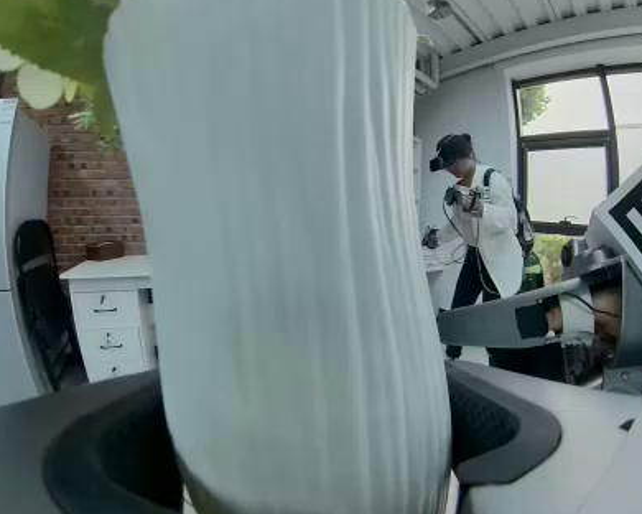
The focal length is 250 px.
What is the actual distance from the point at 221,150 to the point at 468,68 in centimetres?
343.6

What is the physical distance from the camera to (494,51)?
1.880 m

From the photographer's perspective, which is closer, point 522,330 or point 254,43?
point 254,43

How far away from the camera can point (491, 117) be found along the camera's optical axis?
2132 millimetres

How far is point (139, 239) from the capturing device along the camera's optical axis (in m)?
1.451

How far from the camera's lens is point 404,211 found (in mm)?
65

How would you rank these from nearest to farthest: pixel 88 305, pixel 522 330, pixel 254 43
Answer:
pixel 254 43, pixel 522 330, pixel 88 305

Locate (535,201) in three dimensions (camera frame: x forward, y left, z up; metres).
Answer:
(2.244, -2.388, 0.598)

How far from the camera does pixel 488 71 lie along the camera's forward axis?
81.21 inches

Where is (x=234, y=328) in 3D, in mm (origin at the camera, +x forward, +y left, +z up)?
(53, 19, -16)

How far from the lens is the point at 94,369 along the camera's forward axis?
3.046 feet

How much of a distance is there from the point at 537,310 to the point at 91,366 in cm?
159.5

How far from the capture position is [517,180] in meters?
2.153

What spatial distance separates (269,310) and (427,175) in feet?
9.667

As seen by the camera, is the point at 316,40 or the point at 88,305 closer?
the point at 316,40

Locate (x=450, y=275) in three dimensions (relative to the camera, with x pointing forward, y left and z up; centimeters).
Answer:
(242.1, -133.9, -20.0)

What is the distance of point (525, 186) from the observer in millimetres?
2244

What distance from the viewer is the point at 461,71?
224.6 centimetres

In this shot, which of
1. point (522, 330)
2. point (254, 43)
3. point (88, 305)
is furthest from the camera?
point (88, 305)

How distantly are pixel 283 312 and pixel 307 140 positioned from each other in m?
0.039

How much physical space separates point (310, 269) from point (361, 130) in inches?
1.43

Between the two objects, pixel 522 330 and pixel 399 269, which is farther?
pixel 522 330

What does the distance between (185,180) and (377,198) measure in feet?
0.153
